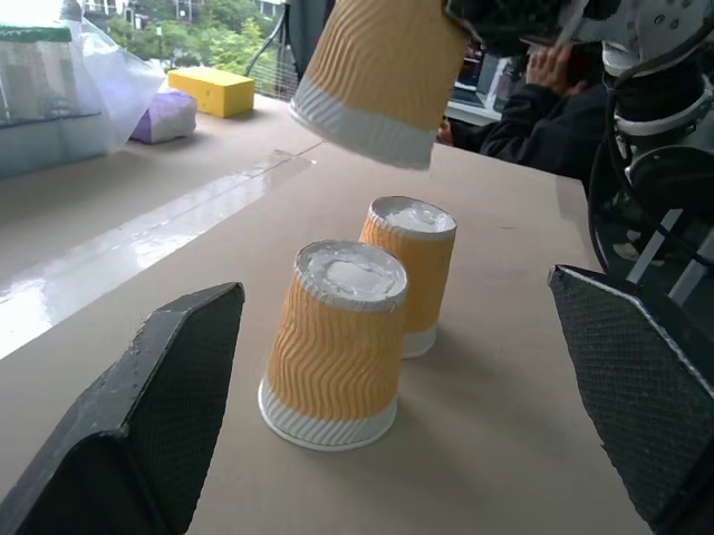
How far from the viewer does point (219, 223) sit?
0.386 metres

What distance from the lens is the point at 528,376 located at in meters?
0.285

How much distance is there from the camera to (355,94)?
0.647 feet

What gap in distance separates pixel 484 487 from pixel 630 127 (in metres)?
0.298

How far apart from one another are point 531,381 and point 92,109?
0.469 metres

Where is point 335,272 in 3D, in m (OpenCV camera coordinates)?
(-0.010, 0.001, 0.198)

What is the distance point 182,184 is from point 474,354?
327mm

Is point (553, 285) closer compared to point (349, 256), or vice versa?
point (553, 285)

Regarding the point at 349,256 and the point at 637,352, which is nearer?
the point at 637,352

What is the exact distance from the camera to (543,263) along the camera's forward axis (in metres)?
0.429

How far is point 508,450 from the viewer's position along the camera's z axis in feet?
0.752

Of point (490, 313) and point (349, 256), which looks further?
point (490, 313)

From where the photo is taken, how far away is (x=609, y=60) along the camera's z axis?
0.307 m

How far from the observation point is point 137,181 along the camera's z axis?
430 millimetres

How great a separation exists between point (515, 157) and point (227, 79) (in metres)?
0.564

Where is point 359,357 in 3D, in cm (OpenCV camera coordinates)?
(0.1, 3.8, 19.3)

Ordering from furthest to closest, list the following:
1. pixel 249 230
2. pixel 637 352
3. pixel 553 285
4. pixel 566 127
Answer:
pixel 566 127 > pixel 249 230 > pixel 553 285 > pixel 637 352

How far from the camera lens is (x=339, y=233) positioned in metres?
0.410

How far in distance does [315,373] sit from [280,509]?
0.057 m

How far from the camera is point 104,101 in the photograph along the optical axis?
17.54 inches

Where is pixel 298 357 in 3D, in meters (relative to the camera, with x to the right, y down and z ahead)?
(-0.027, 0.039, 0.199)

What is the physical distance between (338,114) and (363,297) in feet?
0.280

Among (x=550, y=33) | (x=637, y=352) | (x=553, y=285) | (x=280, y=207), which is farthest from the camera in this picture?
(x=280, y=207)
